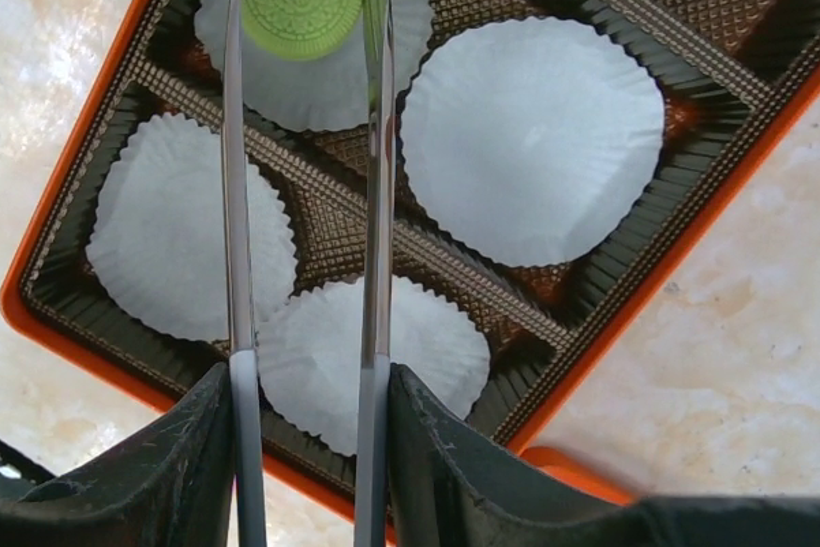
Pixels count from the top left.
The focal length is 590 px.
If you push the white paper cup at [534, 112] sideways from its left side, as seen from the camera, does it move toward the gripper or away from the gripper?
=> away from the gripper
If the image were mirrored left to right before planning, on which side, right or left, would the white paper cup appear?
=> left
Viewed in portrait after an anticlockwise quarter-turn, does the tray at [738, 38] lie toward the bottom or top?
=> top
